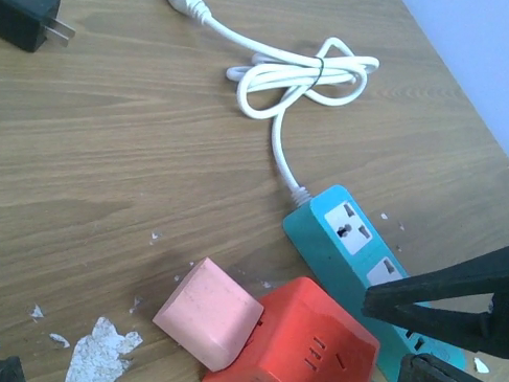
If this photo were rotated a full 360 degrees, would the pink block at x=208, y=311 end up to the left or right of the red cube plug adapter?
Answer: Left.
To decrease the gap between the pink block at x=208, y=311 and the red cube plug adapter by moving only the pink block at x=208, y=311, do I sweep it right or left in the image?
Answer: Right.
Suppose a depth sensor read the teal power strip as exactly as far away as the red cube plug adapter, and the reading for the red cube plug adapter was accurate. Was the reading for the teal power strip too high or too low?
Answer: Too low.
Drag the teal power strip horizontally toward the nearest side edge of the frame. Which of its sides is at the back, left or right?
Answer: Left.
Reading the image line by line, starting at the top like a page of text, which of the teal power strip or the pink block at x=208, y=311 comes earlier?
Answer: The teal power strip.
